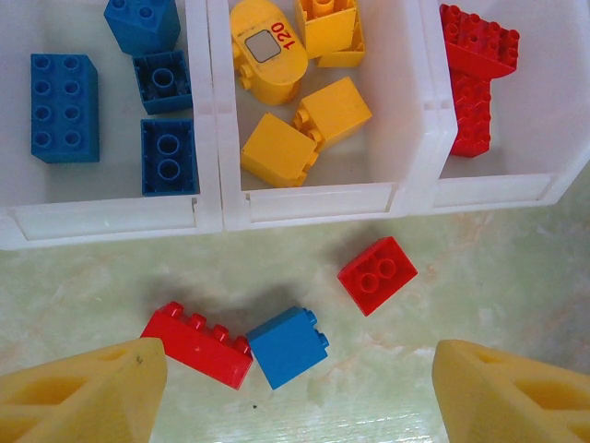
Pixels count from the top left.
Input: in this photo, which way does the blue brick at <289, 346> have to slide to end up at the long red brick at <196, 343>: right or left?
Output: left
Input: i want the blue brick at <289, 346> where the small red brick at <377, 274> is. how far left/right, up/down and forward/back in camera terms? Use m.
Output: 0.059 right; 0.039 up; 0.028 forward
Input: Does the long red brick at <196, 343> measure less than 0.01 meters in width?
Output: No
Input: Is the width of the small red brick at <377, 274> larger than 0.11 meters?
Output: No
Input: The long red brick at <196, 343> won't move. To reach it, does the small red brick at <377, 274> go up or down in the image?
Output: down
